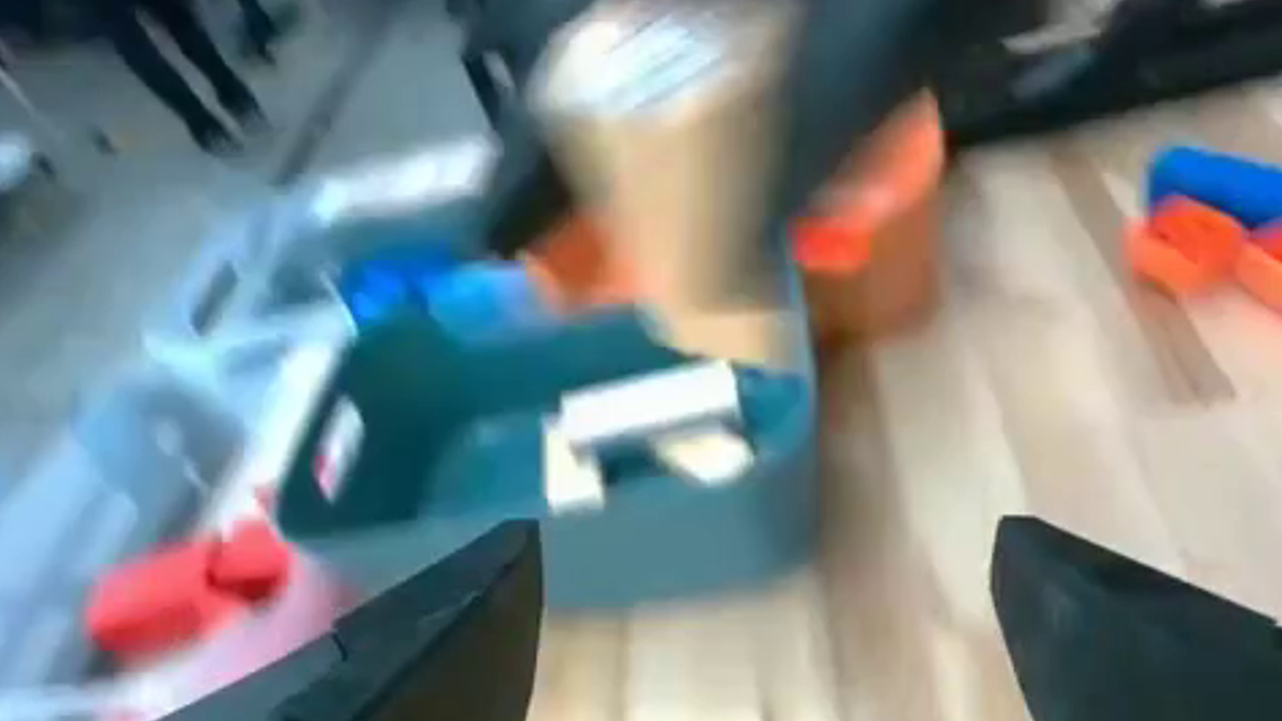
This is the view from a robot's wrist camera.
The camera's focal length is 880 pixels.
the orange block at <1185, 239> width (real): 0.04 m
